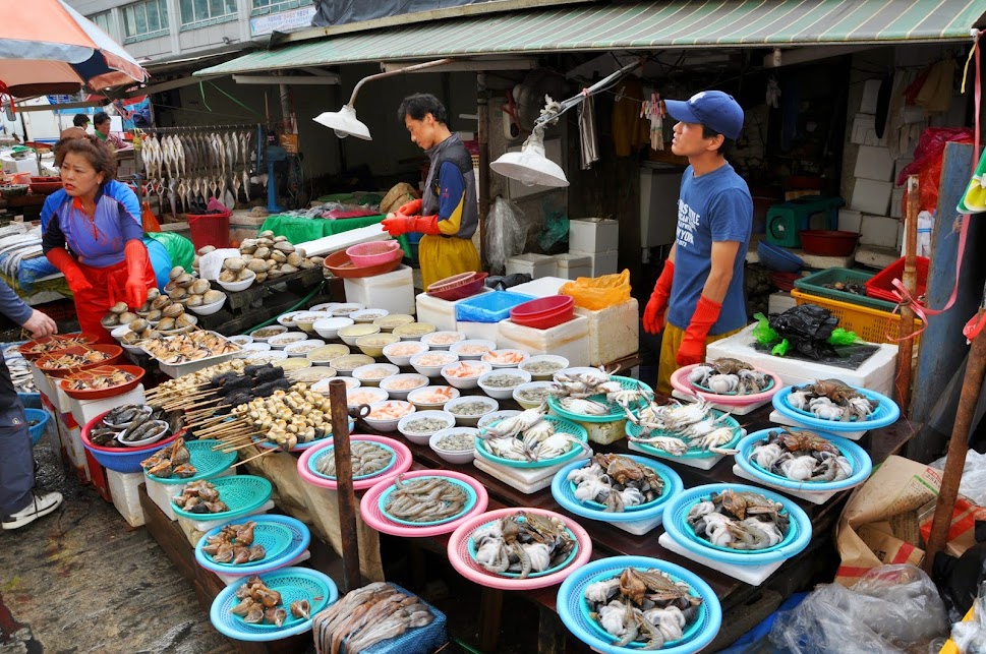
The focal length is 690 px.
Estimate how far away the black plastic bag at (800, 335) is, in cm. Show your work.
Edge pixels: (770, 325), (837, 325)
Actual size ≈ 34.7 cm
Apparent size = 837 − 770 = 67 px
Distance = focal length × actual size / apparent size = 690 × 34.7 / 67 = 357.4 cm
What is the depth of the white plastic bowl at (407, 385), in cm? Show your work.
Edge pixels: (379, 386), (428, 384)
Actual size ≈ 29.9 cm
Apparent size = √((428 − 379)² + (386 − 384)²) = 49 px
Distance = focal length × actual size / apparent size = 690 × 29.9 / 49 = 421.0 cm
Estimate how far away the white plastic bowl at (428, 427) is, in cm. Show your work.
Edge pixels: (407, 439), (447, 412)
Actual size ≈ 25.1 cm
Apparent size = √((447 − 407)² + (439 − 412)²) = 48 px
Distance = focal length × actual size / apparent size = 690 × 25.1 / 48 = 360.8 cm
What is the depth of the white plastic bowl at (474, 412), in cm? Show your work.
Edge pixels: (444, 408), (498, 408)
Actual size ≈ 29.3 cm
Apparent size = 498 − 444 = 54 px
Distance = focal length × actual size / apparent size = 690 × 29.3 / 54 = 374.4 cm
